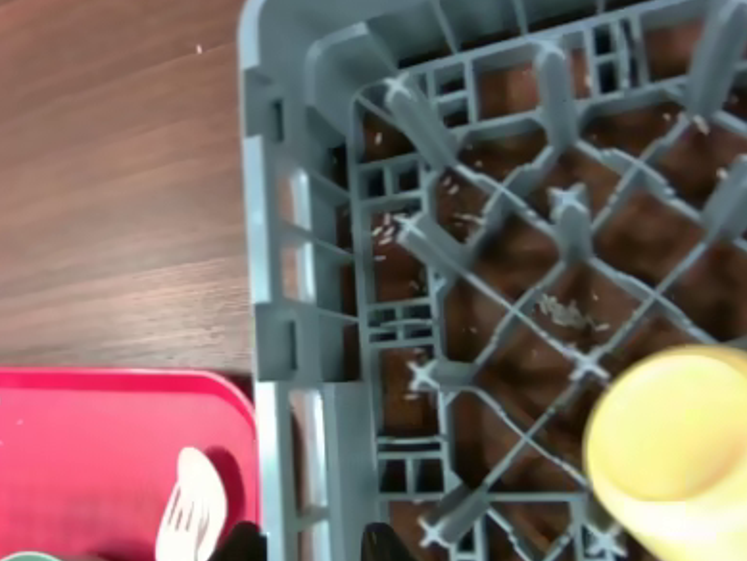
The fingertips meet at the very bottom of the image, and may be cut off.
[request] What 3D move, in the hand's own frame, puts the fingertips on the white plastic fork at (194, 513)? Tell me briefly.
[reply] Go 6.5 centimetres left, 16.5 centimetres down and 19.4 centimetres forward.
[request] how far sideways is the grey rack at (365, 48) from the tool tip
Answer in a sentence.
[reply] The off-center distance of the grey rack at (365, 48) from the gripper centerline is 2.4 centimetres right.
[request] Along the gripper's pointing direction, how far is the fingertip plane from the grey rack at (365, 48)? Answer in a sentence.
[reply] Along where the gripper points, the separation between its tips and the grey rack at (365, 48) is 23.9 centimetres.
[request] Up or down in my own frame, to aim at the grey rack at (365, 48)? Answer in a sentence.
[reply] For pointing at the grey rack at (365, 48), the required shift in the wrist image is up.
